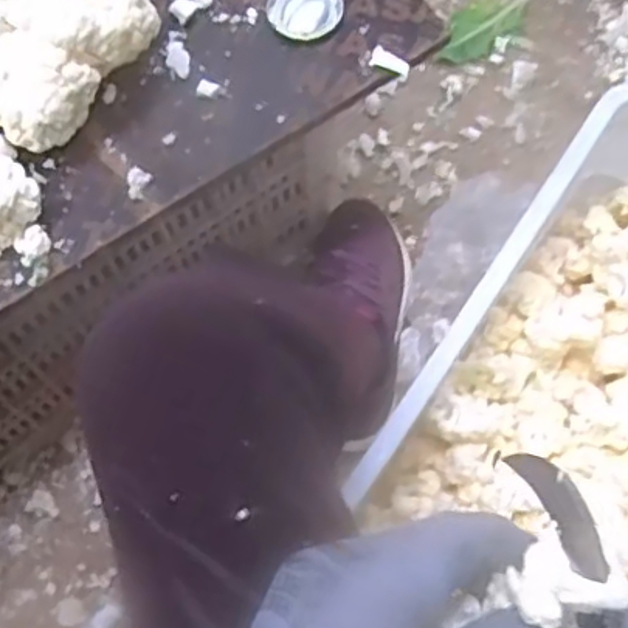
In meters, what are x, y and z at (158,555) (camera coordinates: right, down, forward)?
(-0.072, 0.113, 0.402)

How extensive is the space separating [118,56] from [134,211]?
122 millimetres

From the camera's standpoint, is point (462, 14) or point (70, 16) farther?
point (462, 14)

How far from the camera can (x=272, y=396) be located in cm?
41.8

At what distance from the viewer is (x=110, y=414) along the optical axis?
431mm

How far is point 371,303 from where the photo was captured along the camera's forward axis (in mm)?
875

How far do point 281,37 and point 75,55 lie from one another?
19.5cm

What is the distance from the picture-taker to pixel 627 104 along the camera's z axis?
754 mm

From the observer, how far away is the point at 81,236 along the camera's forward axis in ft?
2.33

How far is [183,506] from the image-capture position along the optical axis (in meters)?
0.40

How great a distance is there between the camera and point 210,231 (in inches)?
33.90

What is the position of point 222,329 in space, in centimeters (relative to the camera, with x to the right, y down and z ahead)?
(-4.5, 0.8, 42.8)

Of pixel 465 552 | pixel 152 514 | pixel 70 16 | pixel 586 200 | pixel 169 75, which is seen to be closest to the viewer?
pixel 465 552

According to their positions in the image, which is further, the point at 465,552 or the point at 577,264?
the point at 577,264

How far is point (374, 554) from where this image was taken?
12.99 inches

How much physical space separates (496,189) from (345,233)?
191 millimetres

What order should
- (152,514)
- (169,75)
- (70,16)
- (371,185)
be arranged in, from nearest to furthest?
(152,514) < (70,16) < (169,75) < (371,185)

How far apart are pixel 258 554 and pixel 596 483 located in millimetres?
410

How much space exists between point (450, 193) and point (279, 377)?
668 mm

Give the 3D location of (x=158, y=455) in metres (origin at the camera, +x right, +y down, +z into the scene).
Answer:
(-0.074, 0.067, 0.414)

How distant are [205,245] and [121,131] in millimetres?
162

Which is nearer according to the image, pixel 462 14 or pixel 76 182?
pixel 76 182

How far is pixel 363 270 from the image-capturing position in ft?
2.98
